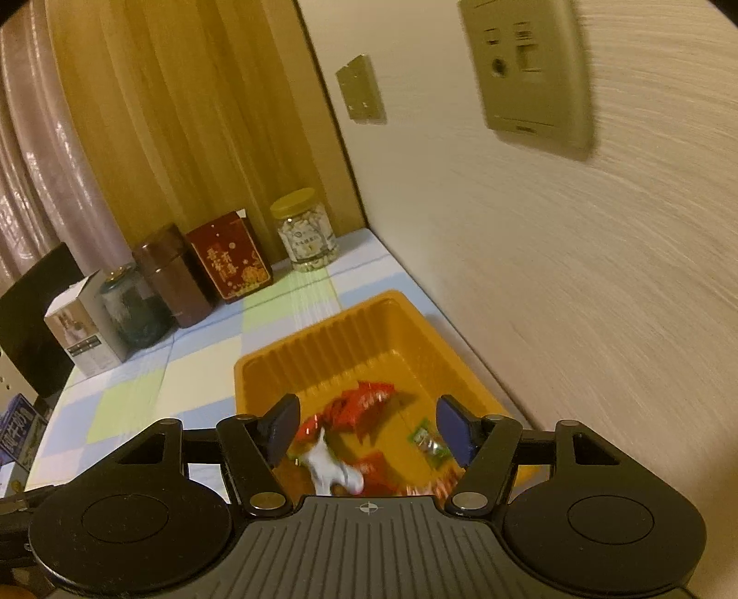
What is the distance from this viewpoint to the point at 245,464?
68 mm

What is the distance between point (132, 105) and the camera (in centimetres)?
46.0

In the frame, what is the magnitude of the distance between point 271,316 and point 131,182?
1.381ft

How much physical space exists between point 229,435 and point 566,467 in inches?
3.25

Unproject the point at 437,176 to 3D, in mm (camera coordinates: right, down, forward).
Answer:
(64, -132, 297)

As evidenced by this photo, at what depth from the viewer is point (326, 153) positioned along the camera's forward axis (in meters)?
0.637

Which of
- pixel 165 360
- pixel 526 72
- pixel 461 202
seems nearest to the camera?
pixel 526 72

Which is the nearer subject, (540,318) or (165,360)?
(540,318)

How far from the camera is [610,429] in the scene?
0.562 ft

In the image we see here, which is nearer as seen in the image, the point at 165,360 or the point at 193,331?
the point at 165,360

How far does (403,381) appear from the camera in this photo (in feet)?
1.245

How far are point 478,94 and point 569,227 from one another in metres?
0.101

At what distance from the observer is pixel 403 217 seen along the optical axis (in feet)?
1.534

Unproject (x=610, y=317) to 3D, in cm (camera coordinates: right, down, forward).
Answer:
(12.7, 0.0, 14.9)

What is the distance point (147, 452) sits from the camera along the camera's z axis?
0.229 feet

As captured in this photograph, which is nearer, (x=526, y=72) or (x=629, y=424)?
(x=526, y=72)

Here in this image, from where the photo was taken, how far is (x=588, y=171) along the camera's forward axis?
0.412ft

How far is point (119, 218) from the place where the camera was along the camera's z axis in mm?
569

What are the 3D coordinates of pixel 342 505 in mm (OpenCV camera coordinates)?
(-5, 34, 56)

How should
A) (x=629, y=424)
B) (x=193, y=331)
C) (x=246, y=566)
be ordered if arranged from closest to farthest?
(x=246, y=566)
(x=629, y=424)
(x=193, y=331)

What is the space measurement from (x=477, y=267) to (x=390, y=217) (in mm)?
275

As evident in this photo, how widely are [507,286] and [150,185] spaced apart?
0.675 metres

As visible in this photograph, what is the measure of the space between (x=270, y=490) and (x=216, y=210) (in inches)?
27.28
